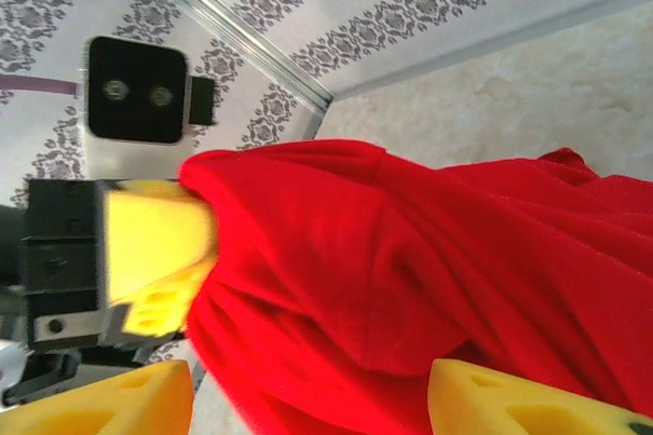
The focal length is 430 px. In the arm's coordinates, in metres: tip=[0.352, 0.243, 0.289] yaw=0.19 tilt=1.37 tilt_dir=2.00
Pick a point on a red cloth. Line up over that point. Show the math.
Red cloth: at (370, 264)
Spot straight below the gripper: (403, 418)
Error right in the image ≈ 0.013 m (measured parallel to the ground, though from here the point appears left of the landing spot)
Error up in the image ≈ 0.031 m
Image right, in the arm's axes = (cos(yaw), sin(yaw)) = (cos(0.19), sin(0.19)) = (0.982, 0.189)
Image up, in the arm's axes = (-sin(yaw), cos(yaw)) = (-0.189, 0.982)
Move = error right × image right + error up × image up = 0.013 × (0.982, 0.189) + 0.031 × (-0.189, 0.982) = (0.007, 0.033) m
New position = tip + move = (0.352, 0.243) + (0.007, 0.033) = (0.359, 0.276) m
Distance to move = √(0.007² + 0.033²) = 0.034 m
Lined up before moving (within 0.02 m)? 0.034 ≥ 0.02, so no
